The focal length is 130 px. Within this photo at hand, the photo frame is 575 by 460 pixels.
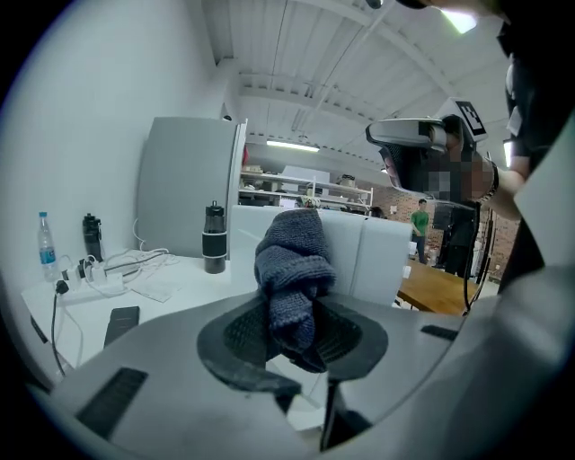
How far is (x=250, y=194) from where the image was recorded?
3.640m

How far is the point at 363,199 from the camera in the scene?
392.3 centimetres

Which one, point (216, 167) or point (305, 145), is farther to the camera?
point (305, 145)

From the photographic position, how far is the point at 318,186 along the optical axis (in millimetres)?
3644

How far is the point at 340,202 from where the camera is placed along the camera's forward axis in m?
3.727

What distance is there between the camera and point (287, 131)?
111.49 inches

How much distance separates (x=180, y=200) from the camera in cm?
57.6

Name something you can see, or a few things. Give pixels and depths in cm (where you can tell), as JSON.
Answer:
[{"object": "clear water bottle", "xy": [45, 244]}, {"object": "bunched dark blue knitted cloth", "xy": [292, 265]}, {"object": "power strip", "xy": [90, 288]}, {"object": "wooden table", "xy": [432, 286]}, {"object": "black flask", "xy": [213, 238], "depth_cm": 45.1}, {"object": "dark phone", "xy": [121, 322]}]

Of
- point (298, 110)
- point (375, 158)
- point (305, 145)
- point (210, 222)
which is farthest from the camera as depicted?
point (375, 158)

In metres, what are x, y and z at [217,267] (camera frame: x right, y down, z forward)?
(-0.268, 0.165, 0.475)

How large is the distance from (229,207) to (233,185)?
114 millimetres

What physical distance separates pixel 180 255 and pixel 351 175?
15.033 feet

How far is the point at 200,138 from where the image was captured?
568 millimetres

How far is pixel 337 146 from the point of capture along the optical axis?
3.249m

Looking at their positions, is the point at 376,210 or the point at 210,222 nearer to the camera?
the point at 210,222

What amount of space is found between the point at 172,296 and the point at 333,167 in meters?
4.385

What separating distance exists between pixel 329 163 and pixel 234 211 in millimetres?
4196

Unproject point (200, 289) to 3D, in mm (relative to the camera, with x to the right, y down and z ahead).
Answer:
(-271, 204, 358)
